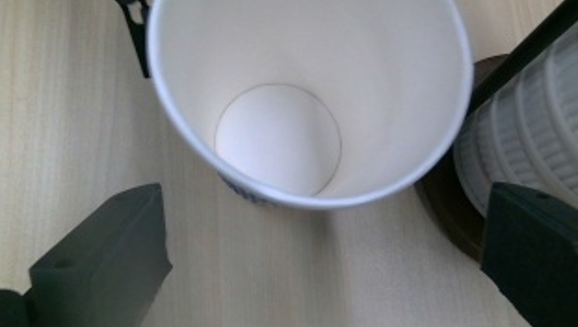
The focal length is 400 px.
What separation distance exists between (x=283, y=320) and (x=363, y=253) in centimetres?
4.5

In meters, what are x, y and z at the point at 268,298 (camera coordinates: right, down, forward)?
(-0.009, 0.057, 0.168)

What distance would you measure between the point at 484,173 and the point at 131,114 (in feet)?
0.507

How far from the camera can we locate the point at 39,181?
6.94 inches

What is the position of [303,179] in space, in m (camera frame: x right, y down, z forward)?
(0.006, 0.007, 0.174)

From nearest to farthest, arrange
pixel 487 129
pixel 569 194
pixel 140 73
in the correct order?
pixel 569 194
pixel 487 129
pixel 140 73

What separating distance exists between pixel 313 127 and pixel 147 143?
76 mm

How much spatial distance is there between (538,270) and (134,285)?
0.076 m

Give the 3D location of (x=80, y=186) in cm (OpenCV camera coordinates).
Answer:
(-9.2, 1.0, 17.7)

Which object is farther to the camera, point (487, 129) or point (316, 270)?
point (316, 270)

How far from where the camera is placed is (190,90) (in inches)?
5.27

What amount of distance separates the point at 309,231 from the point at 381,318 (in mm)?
48

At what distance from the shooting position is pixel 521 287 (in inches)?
3.13

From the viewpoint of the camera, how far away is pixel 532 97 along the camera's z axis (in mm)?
128

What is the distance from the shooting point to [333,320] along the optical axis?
0.547 ft

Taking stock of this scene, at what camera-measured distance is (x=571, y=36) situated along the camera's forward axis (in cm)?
11.4

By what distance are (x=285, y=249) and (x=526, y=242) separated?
4.36 inches

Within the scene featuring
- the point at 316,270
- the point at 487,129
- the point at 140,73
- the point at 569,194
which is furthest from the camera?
the point at 140,73

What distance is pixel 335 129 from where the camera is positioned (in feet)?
0.587

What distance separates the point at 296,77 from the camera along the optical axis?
0.176 m

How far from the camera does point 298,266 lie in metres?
0.172

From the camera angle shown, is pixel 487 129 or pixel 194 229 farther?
pixel 194 229

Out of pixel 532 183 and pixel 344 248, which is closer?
pixel 532 183
